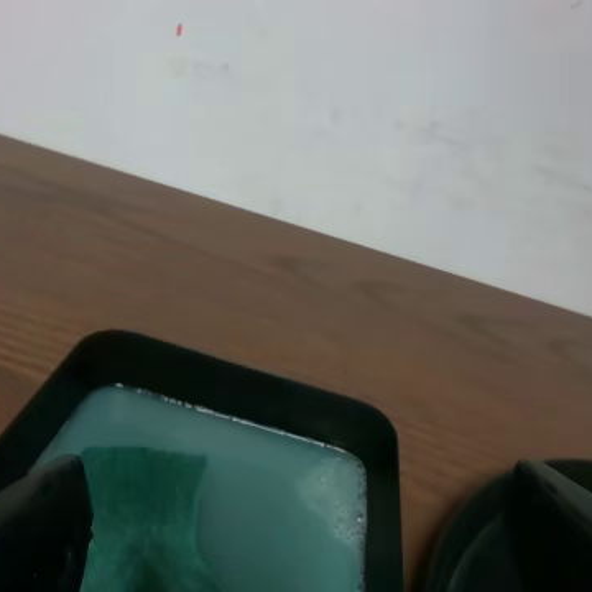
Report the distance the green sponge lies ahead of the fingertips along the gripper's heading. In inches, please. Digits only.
3.3
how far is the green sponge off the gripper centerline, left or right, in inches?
2.6 left
